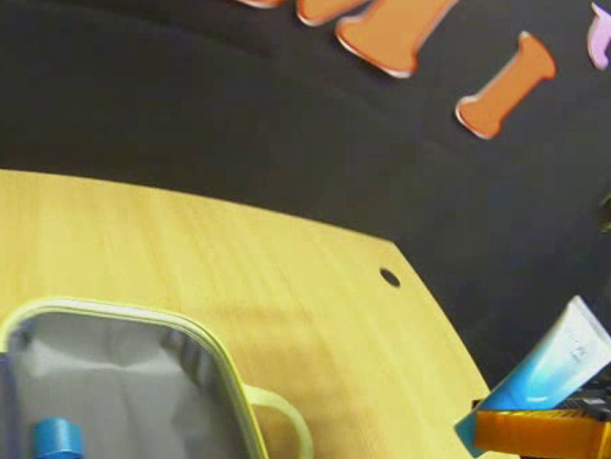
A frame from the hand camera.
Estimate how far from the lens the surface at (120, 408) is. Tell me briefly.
Looks like 34.9 cm.

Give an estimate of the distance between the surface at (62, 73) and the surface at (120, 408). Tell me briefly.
Roughly 44.5 cm in a straight line.

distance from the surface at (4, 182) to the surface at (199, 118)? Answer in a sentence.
I get 29.8 cm.

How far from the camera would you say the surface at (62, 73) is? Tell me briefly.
45.0 cm, roughly.

